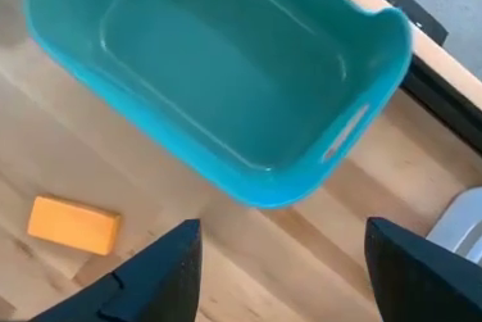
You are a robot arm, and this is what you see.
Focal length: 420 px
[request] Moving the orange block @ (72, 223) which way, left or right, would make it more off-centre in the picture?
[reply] Left
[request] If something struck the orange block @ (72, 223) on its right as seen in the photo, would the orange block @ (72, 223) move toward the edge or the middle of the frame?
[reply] The edge
